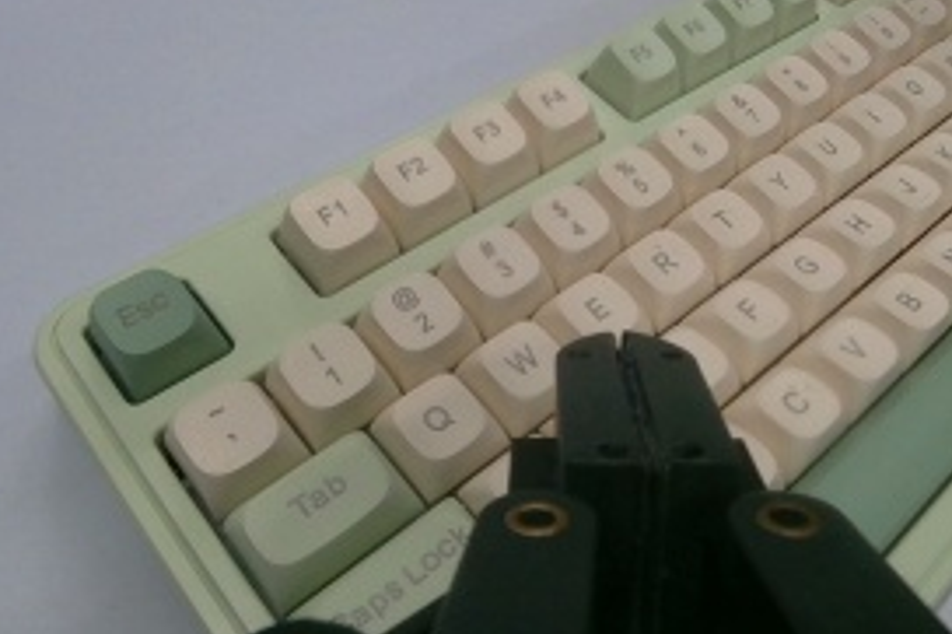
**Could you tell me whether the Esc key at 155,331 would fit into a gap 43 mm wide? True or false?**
true

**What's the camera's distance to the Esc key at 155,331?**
129 mm

